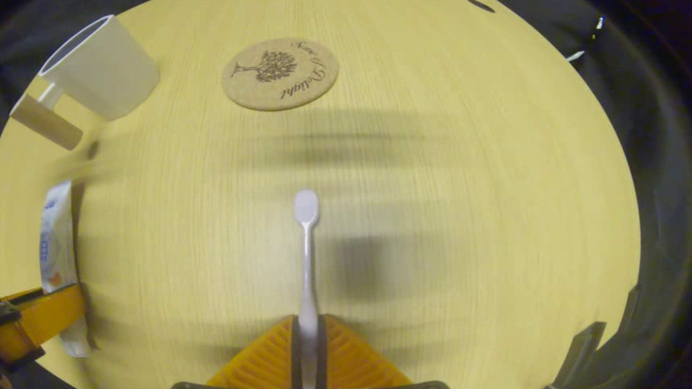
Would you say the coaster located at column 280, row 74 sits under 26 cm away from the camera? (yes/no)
yes
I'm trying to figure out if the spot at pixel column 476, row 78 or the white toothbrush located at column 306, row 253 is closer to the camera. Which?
The white toothbrush located at column 306, row 253, by the look of it.
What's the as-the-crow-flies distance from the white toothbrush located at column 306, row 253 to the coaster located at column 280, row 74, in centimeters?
It comes to 16.0 cm.
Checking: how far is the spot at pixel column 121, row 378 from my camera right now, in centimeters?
Somewhere near 10.3 cm.
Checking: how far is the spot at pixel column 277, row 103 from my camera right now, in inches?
It's roughly 7.2 in from the lens.
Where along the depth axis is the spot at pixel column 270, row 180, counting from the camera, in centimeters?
It's about 16.4 cm away.
